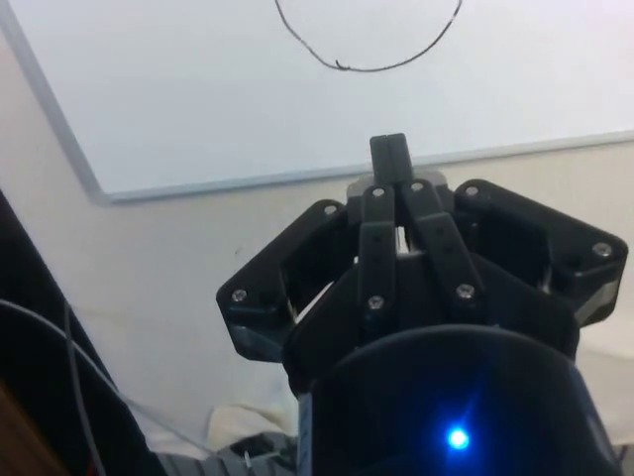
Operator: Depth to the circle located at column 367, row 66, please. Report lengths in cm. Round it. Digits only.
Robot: 52
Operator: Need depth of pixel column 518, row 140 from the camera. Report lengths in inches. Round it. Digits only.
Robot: 22
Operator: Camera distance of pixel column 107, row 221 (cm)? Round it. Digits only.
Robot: 65
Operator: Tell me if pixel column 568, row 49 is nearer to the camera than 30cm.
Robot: No.
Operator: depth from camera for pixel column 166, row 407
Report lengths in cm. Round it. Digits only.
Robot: 89
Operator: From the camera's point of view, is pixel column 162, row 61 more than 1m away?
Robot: No.
